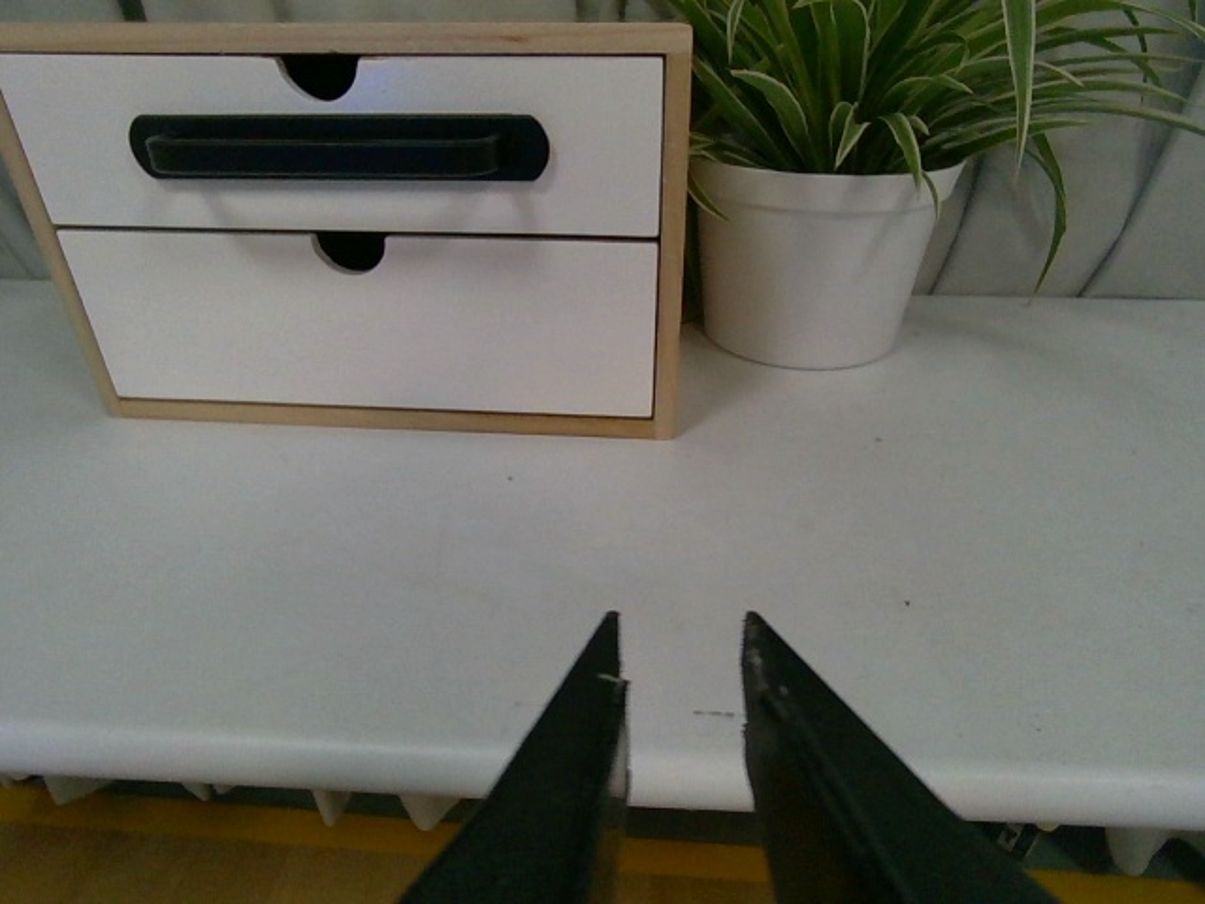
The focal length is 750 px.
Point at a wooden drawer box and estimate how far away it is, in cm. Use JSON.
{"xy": [479, 292], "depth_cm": 39.3}
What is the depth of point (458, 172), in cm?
33.2
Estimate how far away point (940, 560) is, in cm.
34.4
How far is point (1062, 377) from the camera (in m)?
0.506
